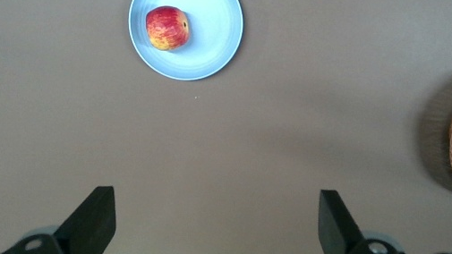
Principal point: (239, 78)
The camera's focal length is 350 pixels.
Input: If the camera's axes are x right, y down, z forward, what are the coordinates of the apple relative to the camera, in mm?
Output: -116, -90, 551
